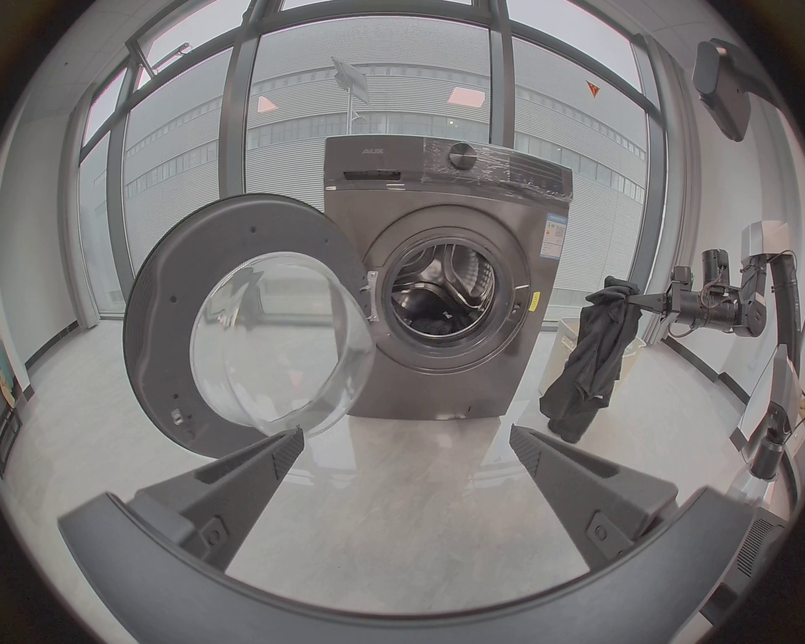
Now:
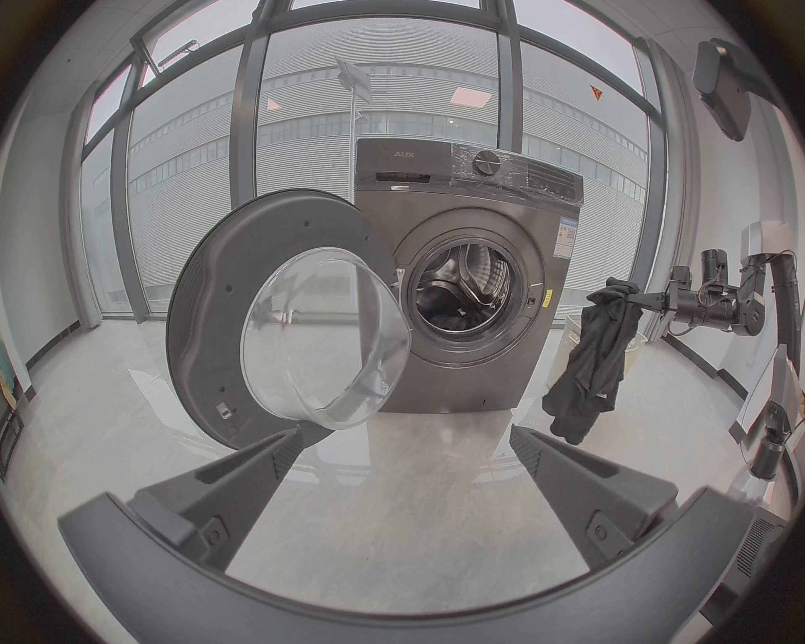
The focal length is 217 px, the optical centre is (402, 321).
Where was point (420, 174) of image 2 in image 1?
[392, 171]
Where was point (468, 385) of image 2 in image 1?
[451, 392]
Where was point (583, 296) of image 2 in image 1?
[581, 297]
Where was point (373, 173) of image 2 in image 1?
[341, 172]
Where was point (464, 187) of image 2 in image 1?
[438, 183]
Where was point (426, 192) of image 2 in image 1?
[398, 190]
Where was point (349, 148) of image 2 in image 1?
hidden
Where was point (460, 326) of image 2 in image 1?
[444, 330]
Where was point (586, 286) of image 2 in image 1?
[585, 287]
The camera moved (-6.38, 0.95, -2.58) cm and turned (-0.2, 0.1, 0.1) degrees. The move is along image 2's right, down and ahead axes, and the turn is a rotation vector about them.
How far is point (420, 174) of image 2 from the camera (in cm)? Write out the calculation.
Same point in image 1: (392, 171)
Lens distortion: too large to triangulate
Depth: about 41.2 cm
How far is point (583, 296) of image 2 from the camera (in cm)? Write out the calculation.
Same point in image 1: (581, 297)
Lens distortion: too large to triangulate
Depth: about 142.9 cm
